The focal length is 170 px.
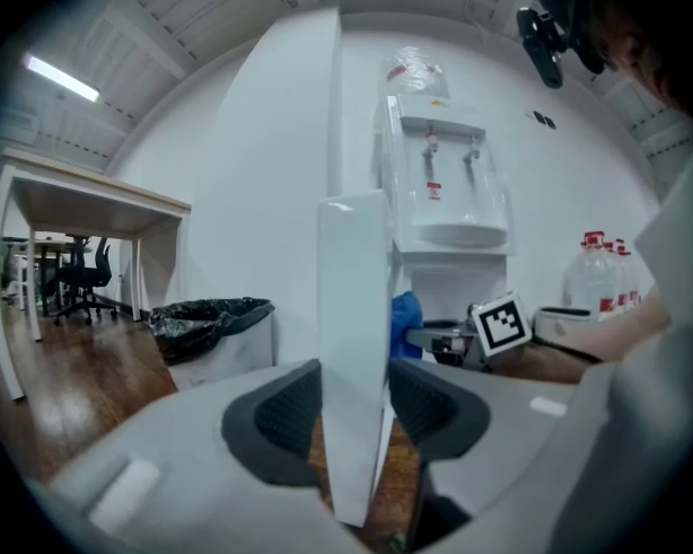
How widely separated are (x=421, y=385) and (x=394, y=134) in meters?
0.469

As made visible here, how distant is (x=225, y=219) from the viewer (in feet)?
1.433

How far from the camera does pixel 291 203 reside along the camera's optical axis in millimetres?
406

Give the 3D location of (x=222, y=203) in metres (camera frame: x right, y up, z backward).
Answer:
(-0.383, 0.228, -0.438)

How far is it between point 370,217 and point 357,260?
2.4 centimetres

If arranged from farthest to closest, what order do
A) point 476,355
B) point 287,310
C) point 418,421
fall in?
1. point 287,310
2. point 476,355
3. point 418,421

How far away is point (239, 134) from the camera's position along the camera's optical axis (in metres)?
0.431

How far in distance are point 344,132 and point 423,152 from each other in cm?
47.3

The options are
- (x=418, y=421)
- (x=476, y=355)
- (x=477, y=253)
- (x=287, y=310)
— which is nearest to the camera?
(x=418, y=421)

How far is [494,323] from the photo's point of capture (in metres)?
0.176

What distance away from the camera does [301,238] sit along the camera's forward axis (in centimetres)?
40.4

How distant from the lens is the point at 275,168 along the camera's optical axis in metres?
0.412

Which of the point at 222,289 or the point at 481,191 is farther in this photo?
the point at 222,289

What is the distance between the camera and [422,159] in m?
0.343

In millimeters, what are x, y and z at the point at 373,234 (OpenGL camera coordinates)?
(14, 23, -87)

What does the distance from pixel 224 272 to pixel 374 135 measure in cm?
77.5

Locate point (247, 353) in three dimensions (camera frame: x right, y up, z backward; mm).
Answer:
(-183, -142, -274)

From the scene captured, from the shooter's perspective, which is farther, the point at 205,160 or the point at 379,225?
the point at 205,160

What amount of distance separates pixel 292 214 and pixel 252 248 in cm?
14.5

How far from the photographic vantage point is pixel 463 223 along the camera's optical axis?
0.937 ft

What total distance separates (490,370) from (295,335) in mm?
410

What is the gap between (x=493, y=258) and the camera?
1.144ft

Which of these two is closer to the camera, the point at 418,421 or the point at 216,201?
the point at 418,421
